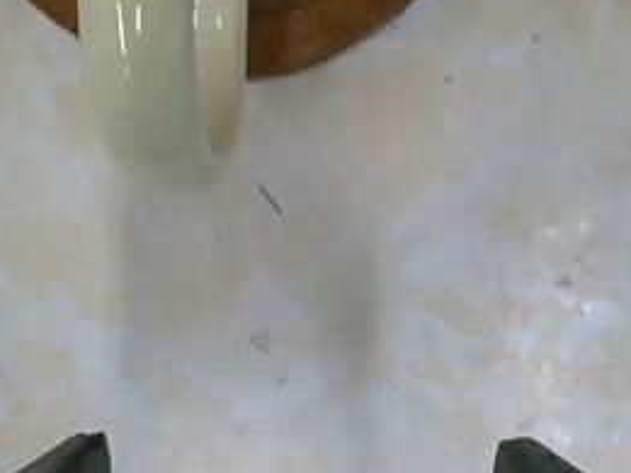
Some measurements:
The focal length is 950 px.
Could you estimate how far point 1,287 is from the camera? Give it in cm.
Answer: 20.8 cm
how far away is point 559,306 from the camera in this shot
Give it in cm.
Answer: 21.0 cm
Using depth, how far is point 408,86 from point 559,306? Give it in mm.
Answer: 59 mm
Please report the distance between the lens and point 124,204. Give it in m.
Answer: 0.206 m
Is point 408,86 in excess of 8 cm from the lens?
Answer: yep
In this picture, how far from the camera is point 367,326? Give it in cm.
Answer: 21.0 cm
